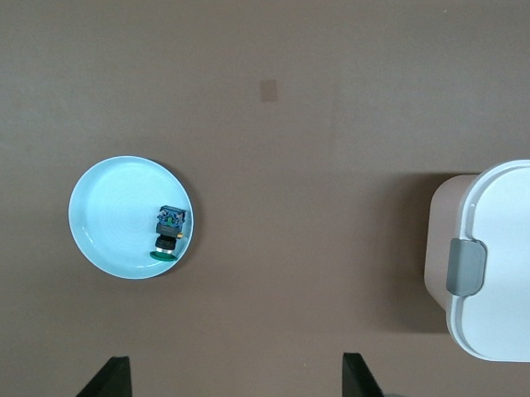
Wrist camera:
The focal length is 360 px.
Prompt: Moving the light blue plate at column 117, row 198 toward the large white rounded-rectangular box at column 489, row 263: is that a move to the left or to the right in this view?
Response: Right

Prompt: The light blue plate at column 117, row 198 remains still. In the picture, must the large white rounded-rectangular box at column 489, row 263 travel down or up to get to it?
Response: Up

